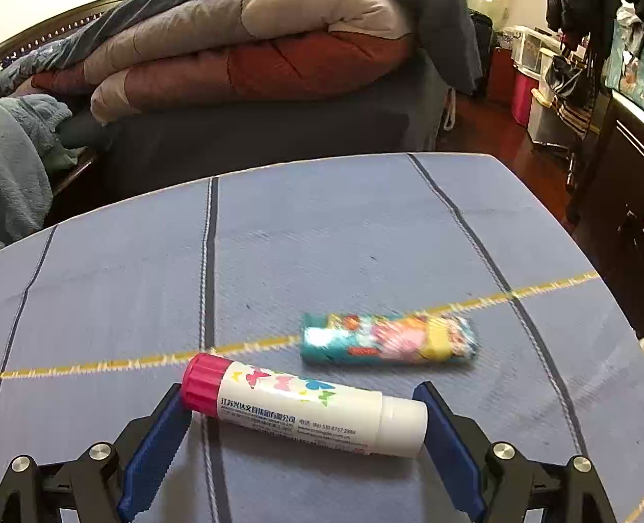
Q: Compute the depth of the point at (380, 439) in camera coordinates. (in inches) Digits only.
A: 3.5
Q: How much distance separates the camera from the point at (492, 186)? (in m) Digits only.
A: 0.237
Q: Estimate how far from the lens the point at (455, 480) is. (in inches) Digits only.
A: 2.6
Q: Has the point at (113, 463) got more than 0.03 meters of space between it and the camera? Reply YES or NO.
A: YES
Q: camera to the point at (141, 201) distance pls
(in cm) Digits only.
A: 22.8
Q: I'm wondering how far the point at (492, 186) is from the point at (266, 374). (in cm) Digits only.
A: 23.9
